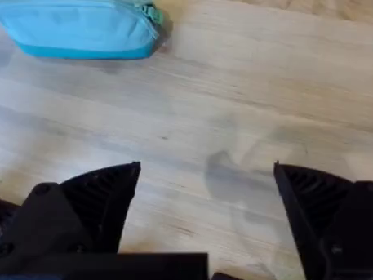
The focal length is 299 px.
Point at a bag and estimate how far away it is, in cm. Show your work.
Pixel: (74, 29)
Opposite edges: (5, 29), (170, 29)
Size in pixels = 170 − 5 = 165 px
Physical size ≈ 23.0 cm
Distance = focal length × physical size ÷ size in pixels = 299 × 23.0 ÷ 165 = 41.7 cm
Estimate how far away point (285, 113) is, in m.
0.41
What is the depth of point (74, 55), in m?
0.44
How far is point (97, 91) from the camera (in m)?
0.46
